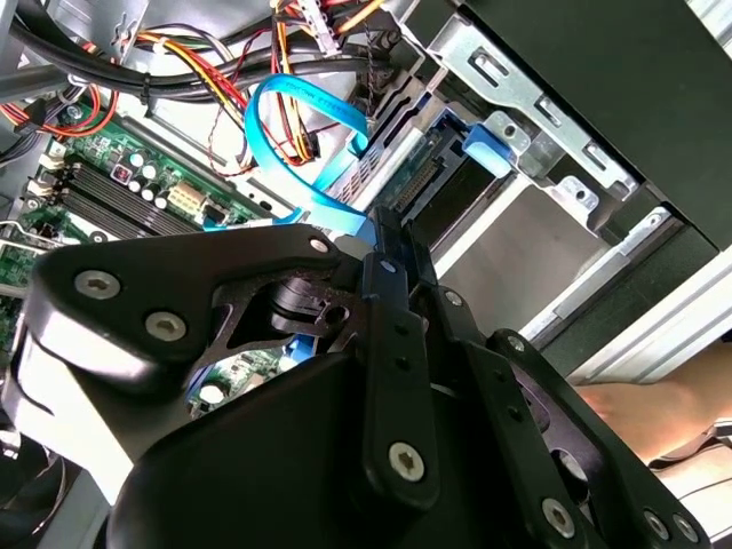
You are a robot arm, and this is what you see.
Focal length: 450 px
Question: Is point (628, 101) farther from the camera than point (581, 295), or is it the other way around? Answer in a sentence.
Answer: Ranking point (628, 101) and point (581, 295) by depth, the farther comes out as point (581, 295).

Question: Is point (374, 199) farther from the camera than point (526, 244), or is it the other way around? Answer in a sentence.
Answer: Ranking point (374, 199) and point (526, 244) by depth, the farther comes out as point (526, 244).

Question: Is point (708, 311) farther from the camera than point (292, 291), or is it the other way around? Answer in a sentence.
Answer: Ranking point (708, 311) and point (292, 291) by depth, the farther comes out as point (708, 311).

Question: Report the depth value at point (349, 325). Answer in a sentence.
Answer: The distance from the camera to point (349, 325) comes out to 105 mm.

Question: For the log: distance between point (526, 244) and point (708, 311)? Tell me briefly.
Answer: The 3D distance between point (526, 244) and point (708, 311) comes to 261 mm.

